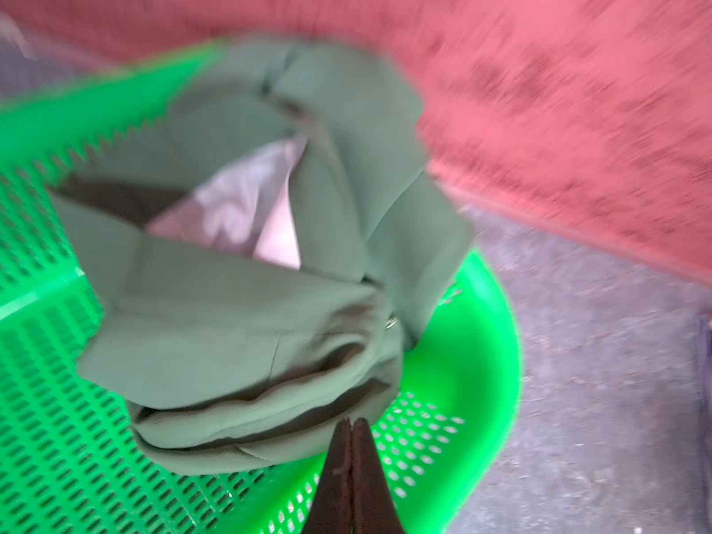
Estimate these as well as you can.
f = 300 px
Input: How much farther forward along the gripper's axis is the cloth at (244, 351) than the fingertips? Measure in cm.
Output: 6.9 cm
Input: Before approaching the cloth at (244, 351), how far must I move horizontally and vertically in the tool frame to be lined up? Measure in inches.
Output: 2.4 in to the left, 1.2 in down
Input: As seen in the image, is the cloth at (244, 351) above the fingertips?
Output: yes
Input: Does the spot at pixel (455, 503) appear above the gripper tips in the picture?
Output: no
